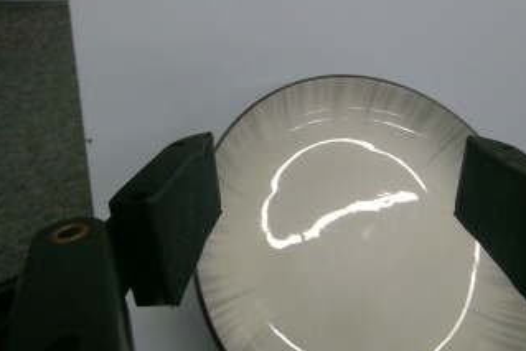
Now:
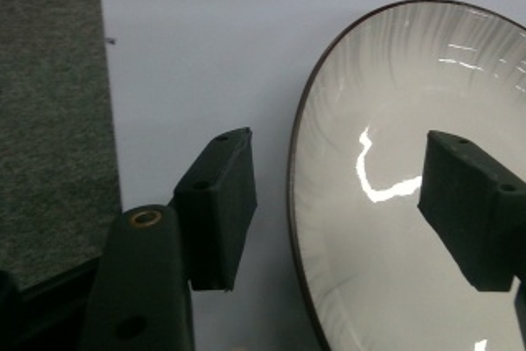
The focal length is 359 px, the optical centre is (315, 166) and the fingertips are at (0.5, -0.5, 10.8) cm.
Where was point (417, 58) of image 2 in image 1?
[313, 118]
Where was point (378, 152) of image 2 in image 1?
[283, 195]
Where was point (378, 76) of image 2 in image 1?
[280, 136]
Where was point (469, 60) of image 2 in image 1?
[359, 115]
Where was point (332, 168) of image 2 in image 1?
[237, 214]
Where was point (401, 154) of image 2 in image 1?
[306, 195]
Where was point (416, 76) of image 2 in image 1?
[316, 131]
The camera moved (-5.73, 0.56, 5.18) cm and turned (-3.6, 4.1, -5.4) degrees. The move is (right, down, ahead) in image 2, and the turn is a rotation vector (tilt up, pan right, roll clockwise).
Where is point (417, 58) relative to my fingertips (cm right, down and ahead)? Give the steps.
In image 1: (313, 118)
Lens distortion: small
Corrected for the turn = (313, 118) rotated by (3.6, -4.1, 5.4) degrees = (293, 93)
Disparity in x = 293 - 417 = -124 px
Pixels from centre = 293 - 315 = -22 px
Depth = (focal length * move right - pixels from centre * move ahead) / disparity = (359 * (-5.73) - (-22) * 5.18) / (-124) = (-2057.07 - (-113.96)) / (-124) = -1943.11 / (-124) = 15.7 cm
Right of the camera = (x - centre x) * depth / focal length = (417 - 315) * 15.7 / 359 = 4.5 cm
Down from the camera = (y - centre y) * depth / focal length = (58 - 166) * 15.7 / 359 = -4.7 cm
Offset = (right, down, depth) - fingertips = (4.5, -4.7, 15.7) - (0.5, -0.5, 10.8) = (4.0, -4.2, 4.9) cm
Between the fingers? no
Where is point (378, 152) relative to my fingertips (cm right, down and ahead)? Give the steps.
In image 1: (283, 195)
Lens distortion: small
Corrected for the turn = (283, 195) rotated by (3.6, -4.1, 5.4) degrees = (256, 168)
Disparity in x = 256 - 378 = -122 px
Pixels from centre = 256 - 315 = -59 px
Depth = (focal length * move right - pixels from centre * move ahead) / disparity = (359 * (-5.73) - (-59) * 5.18) / (-122) = (-2057.07 - (-305.62)) / (-122) = -1751.45 / (-122) = 14.4 cm
Right of the camera = (x - centre x) * depth / focal length = (378 - 315) * 14.4 / 359 = 2.5 cm
Down from the camera = (y - centre y) * depth / focal length = (152 - 166) * 14.4 / 359 = -0.6 cm
Offset = (right, down, depth) - fingertips = (2.5, -0.6, 14.4) - (0.5, -0.5, 10.8) = (2.0, -0.1, 3.6) cm
Between the fingers? no
